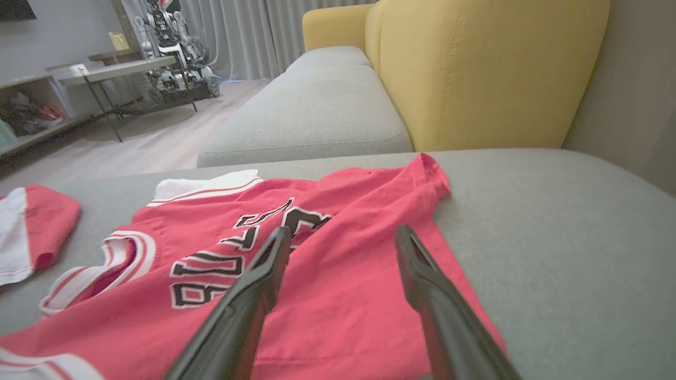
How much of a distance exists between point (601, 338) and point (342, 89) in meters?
0.81

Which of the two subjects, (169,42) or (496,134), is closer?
(496,134)

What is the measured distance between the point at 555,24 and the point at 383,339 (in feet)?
1.73

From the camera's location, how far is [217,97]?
8.691 ft

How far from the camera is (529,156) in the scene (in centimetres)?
40.4

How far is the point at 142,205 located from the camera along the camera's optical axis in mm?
361

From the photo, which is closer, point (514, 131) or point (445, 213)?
point (445, 213)

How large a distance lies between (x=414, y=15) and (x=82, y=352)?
758 millimetres

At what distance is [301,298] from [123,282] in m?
0.15

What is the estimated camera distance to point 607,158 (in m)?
0.43

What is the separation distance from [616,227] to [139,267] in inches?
18.00

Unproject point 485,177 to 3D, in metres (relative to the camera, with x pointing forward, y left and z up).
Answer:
(0.344, -0.194, 0.018)

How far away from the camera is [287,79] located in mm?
1150

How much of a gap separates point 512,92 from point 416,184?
1.050 ft

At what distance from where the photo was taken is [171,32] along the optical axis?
224.8cm

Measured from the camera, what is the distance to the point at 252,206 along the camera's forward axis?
288 millimetres

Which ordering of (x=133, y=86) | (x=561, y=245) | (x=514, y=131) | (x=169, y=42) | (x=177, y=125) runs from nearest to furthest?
1. (x=561, y=245)
2. (x=514, y=131)
3. (x=177, y=125)
4. (x=169, y=42)
5. (x=133, y=86)

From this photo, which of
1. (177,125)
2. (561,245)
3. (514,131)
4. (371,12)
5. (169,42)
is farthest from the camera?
(169,42)

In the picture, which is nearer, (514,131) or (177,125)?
(514,131)

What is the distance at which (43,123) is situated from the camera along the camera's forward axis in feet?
5.99

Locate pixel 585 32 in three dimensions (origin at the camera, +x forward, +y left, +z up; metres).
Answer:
(0.398, -0.396, 0.253)

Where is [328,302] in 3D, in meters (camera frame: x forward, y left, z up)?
(0.198, 0.006, -0.084)

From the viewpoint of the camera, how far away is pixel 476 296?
202 mm
